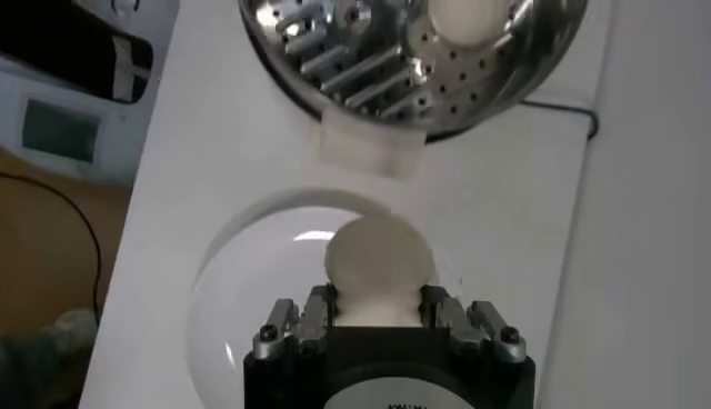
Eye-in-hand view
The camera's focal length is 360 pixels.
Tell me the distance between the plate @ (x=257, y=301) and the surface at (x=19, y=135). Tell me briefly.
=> ~87.8 centimetres
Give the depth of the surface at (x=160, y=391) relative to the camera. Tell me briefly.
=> 44.8 centimetres, roughly.
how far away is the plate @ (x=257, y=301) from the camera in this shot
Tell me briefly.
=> Roughly 45.8 centimetres.
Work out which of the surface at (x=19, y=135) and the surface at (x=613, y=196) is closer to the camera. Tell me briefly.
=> The surface at (x=613, y=196).
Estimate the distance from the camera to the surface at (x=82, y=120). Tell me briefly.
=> 89.6 centimetres, roughly.
